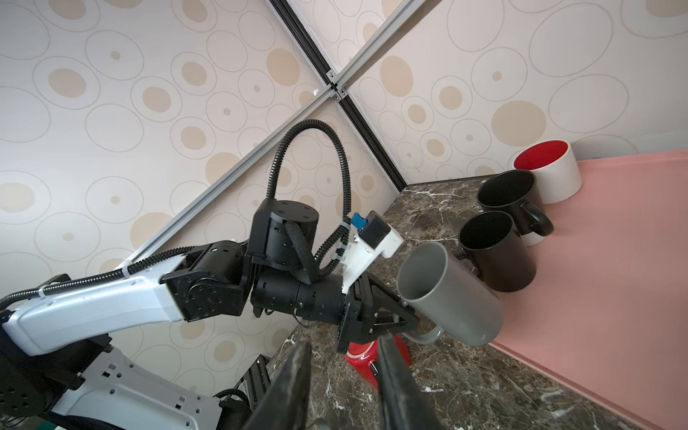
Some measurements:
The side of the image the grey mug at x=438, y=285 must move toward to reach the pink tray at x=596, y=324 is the right.
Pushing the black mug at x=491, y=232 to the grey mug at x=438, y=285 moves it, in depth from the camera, closer
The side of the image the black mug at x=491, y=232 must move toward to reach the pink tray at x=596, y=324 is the right.
